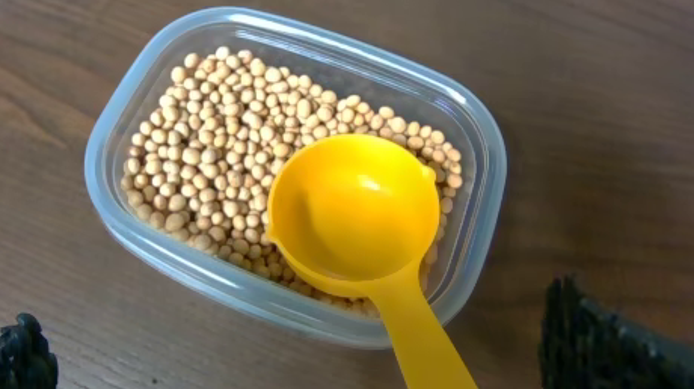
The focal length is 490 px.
- Would the tool's pointing direction hit within 3 cm of the bowl near (355, 68)? Answer yes or no.
= no
- Would the tool's pointing direction hit within 2 cm of the yellow scoop near (352, 210)? Answer yes or no.
= no
- The bowl near (355, 68) — how far ahead of the fingertips along the approach axis, in centimetres? Leave out the unit.
= 14.9
- How far ahead, along the approach direction, is the yellow scoop near (352, 210) from the gripper fingers, in centimetres? Leave out the unit.
= 11.7
